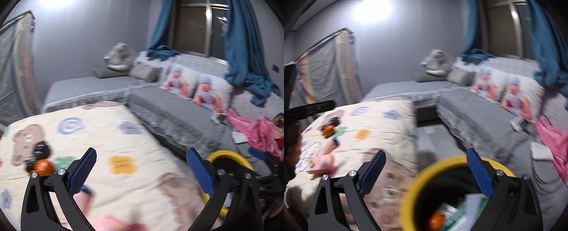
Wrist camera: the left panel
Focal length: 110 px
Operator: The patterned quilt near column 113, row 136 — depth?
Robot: 34.4 centimeters
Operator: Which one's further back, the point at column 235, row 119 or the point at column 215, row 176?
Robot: the point at column 235, row 119
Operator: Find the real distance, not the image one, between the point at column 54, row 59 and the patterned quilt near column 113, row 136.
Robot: 185.8 centimeters
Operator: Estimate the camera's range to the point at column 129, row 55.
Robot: 183.4 centimeters
